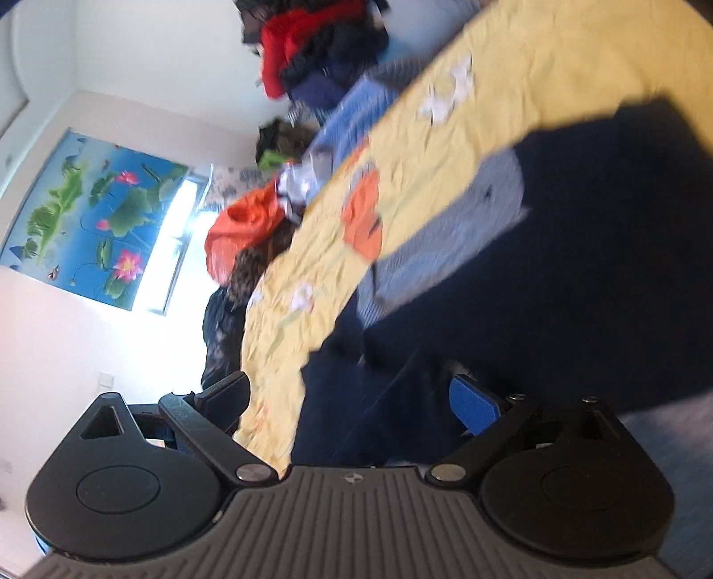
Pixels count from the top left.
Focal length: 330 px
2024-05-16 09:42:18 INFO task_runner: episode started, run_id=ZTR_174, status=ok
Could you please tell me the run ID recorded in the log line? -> ZTR_174
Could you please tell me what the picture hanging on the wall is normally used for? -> Decorating a room
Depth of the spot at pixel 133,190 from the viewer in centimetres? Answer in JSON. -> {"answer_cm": 200.8}
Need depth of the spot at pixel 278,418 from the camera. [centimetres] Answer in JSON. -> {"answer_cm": 47.9}
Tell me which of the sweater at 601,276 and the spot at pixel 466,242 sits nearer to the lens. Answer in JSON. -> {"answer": "sweater at 601,276"}
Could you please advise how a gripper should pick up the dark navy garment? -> Pinch a fold of the fabric gently and lift it slowly so that it doesn't snag or drag the sheet.
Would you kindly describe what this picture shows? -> A black gripper is over a dark navy and grey garment on a yellow patterned sheet, with a pile of clothes and a colourful lotus pond picture on the wall behind.
